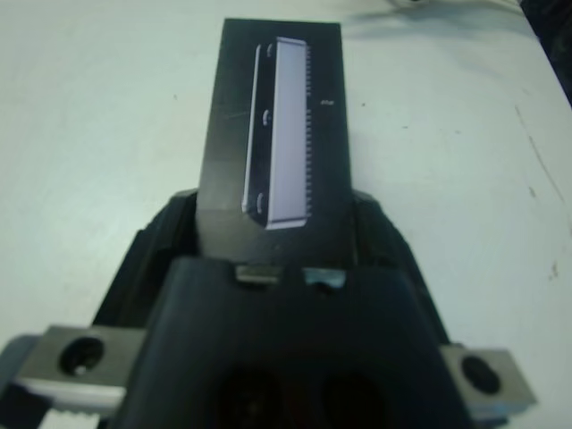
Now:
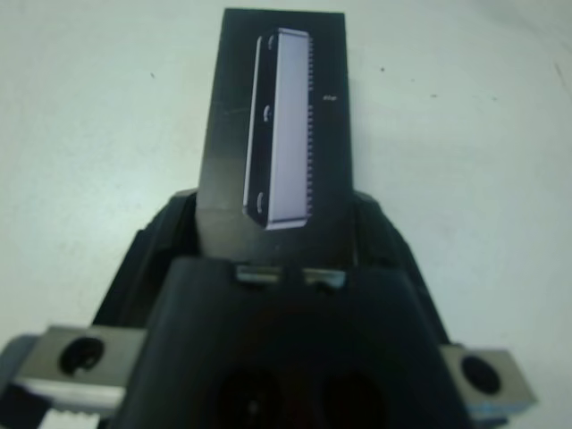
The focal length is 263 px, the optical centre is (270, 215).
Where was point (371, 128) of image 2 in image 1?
[351, 149]
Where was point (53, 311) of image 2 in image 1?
[74, 274]
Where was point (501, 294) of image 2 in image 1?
[457, 288]
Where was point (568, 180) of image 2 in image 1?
[521, 199]
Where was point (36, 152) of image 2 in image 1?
[74, 148]
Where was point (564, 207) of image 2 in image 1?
[516, 222]
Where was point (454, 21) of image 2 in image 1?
[426, 70]
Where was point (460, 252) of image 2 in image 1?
[422, 251]
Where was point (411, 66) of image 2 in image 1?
[387, 103]
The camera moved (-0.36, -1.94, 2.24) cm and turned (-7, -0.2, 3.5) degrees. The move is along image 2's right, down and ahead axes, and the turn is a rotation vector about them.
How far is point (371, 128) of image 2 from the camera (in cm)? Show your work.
In image 1: (351, 149)
Lens distortion: small
Corrected for the turn = (351, 149) rotated by (7, 0.2, -3.5) degrees = (350, 108)
Parallax in x = 350 − 371 = -21 px
Pixels from centre = 350 − 270 = 80 px
Depth = (focal length × move right − pixels from centre × move ahead) / parallax = (263 × (-0.36) − 80 × 2.24) / (-21) = (-94.68 − 179.2) / (-21) = -273.88 / (-21) = 13.0 cm
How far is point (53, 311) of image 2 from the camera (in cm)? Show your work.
In image 1: (74, 274)
Lens distortion: small
Corrected for the turn = (74, 274) rotated by (7, 0.2, -3.5) degrees = (83, 252)
Parallax in y = 252 − 311 = -59 px
Pixels from centre = 252 − 215 = 37 px
Depth = (focal length × move down − pixels from centre × move ahead) / parallax = (263 × (-1.94) − 37 × 2.24) / (-59) = (-510.22 − 82.88) / (-59) = -593.1 / (-59) = 10.1 cm
